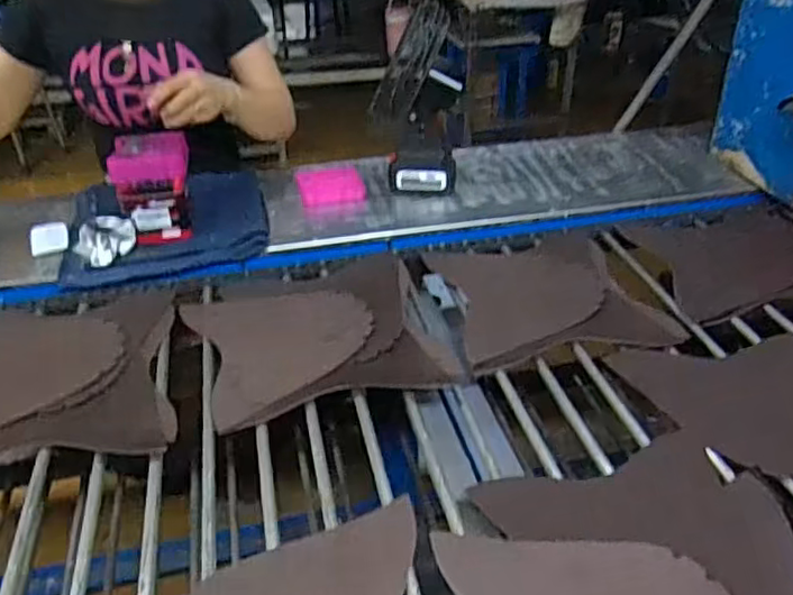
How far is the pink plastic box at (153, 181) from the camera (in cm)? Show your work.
Endpoints: (147, 133), (147, 245)
Actual size ≈ 17.3 cm
Apparent size = 245 − 133 = 112 px
Focal length ≈ 700 px
Depth = focal length × actual size ÷ apparent size = 700 × 17.3 ÷ 112 = 108.1 cm
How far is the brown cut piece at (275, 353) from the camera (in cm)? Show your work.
Endpoints: (216, 376), (373, 327)
Actual size ≈ 21.1 cm
Apparent size = √((373 − 216)² + (376 − 327)²) = 164 px
Depth = focal length × actual size ÷ apparent size = 700 × 21.1 ÷ 164 = 90.1 cm
